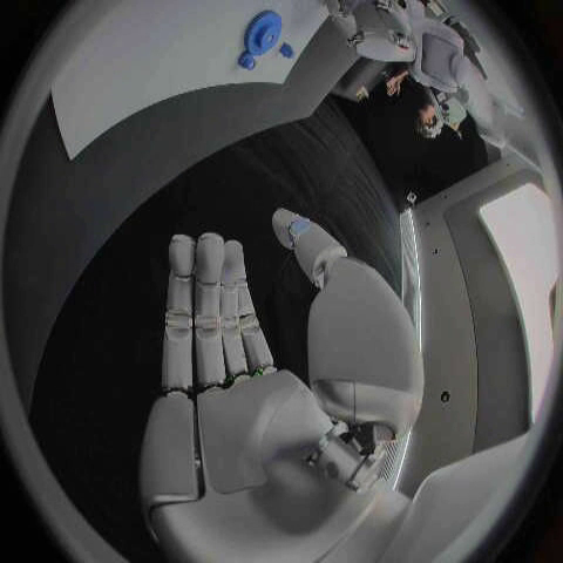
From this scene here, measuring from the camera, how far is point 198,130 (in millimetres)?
203

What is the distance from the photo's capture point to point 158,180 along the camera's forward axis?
204 mm

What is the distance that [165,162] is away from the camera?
19.2cm

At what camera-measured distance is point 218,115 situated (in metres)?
0.21

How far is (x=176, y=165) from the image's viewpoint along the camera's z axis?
0.733 ft

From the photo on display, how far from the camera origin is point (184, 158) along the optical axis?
0.23 m

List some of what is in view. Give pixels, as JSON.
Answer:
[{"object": "board", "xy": [140, 70]}, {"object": "blue disc", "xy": [258, 27]}]
